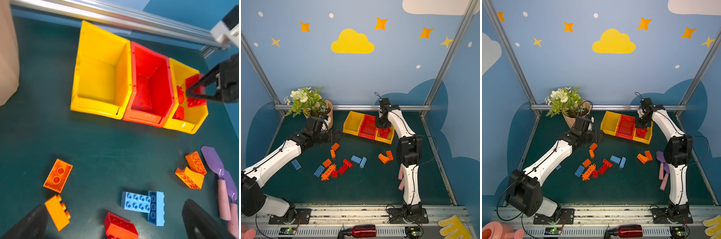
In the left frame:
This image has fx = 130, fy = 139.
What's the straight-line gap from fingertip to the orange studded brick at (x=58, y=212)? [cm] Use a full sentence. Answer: The Euclidean distance from the gripper fingertips to the orange studded brick at (x=58, y=212) is 17.1 centimetres.
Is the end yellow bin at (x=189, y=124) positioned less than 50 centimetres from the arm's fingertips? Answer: Yes.
